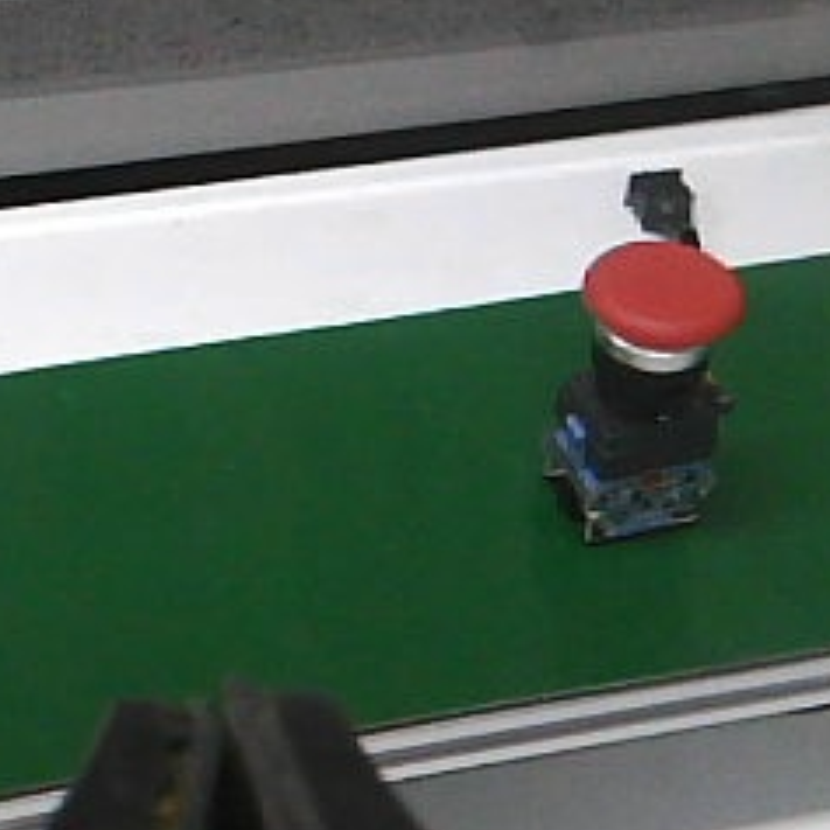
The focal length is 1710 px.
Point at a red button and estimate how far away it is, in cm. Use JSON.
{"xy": [670, 299], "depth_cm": 40.9}
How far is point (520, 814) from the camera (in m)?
0.47
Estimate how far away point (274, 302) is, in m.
0.64
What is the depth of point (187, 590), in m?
0.45
